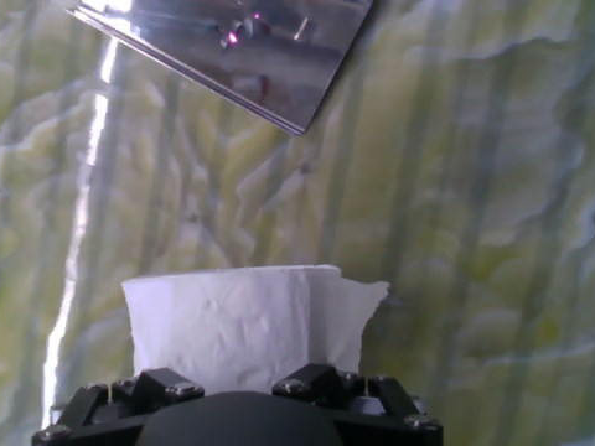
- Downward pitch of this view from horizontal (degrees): 78
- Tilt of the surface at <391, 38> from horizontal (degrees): 0
